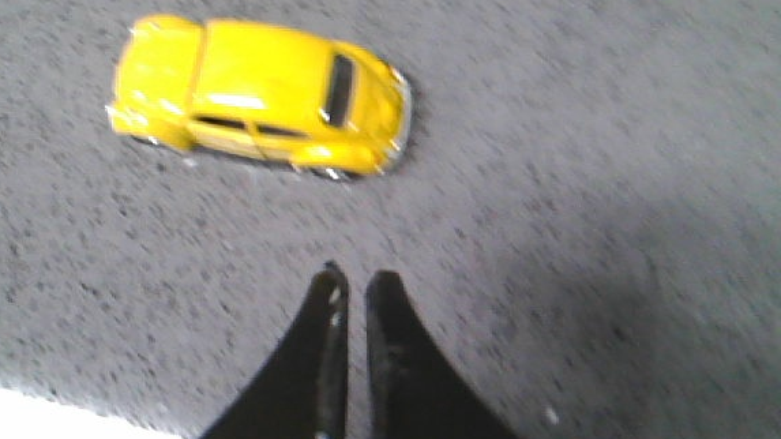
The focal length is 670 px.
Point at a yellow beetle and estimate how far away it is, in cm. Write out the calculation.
Pixel: (262, 94)
Opposite edges: (116, 69), (410, 120)
Size in the image = √((410 − 116)² + (120 − 69)²) = 298 px
Real size ≈ 10.9 cm
Depth = focal length × real size / size in the image = 670 × 10.9 / 298 = 24.5 cm
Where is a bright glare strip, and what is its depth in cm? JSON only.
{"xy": [19, 411], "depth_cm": 23.1}
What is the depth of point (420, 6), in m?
0.28
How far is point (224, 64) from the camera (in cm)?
22.8
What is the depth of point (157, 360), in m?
0.23
